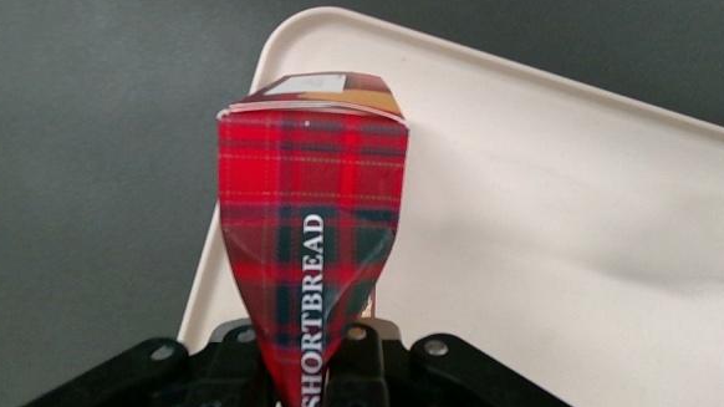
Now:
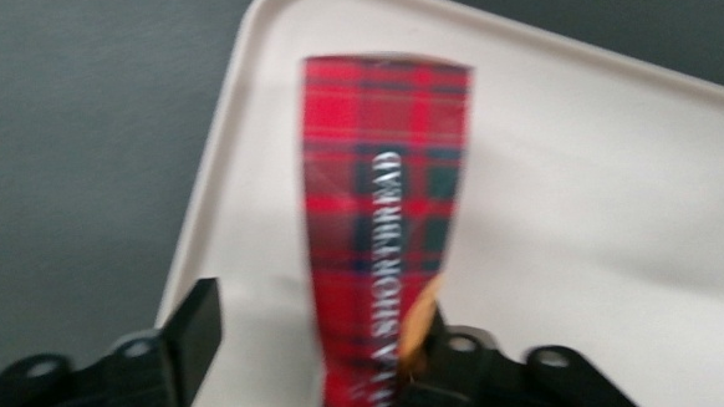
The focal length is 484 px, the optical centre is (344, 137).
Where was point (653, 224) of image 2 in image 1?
[608, 227]
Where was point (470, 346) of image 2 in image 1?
on the gripper
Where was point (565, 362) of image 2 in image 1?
on the gripper
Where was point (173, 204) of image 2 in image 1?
[199, 204]
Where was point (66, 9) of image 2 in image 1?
[114, 40]
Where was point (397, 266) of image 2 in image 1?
moved
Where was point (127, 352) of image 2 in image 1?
on the gripper
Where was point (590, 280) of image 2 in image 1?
[553, 274]
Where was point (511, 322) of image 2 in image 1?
[485, 309]
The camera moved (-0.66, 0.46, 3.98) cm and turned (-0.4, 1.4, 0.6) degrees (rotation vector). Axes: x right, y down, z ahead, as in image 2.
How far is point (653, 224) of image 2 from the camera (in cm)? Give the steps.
Same point in image 1: (608, 227)
Lens distortion: small
With the camera's turn undone = (608, 227) rotated by (0.4, -1.4, -0.6) degrees = (593, 220)
Disparity in x = 593 - 653 = -60 px
Pixels from centre = 593 - 344 = 249 px
Depth = (focal length * move right - pixels from centre * move ahead) / disparity = (484 * (-0.66) - 249 * 3.98) / (-60) = (-319.44 - 991.02) / (-60) = -1310.46 / (-60) = 21.8 cm
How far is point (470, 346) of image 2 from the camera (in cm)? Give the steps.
Same point in image 1: it moves with the camera, so can't triangulate
Depth by eye ~ 10.9 cm
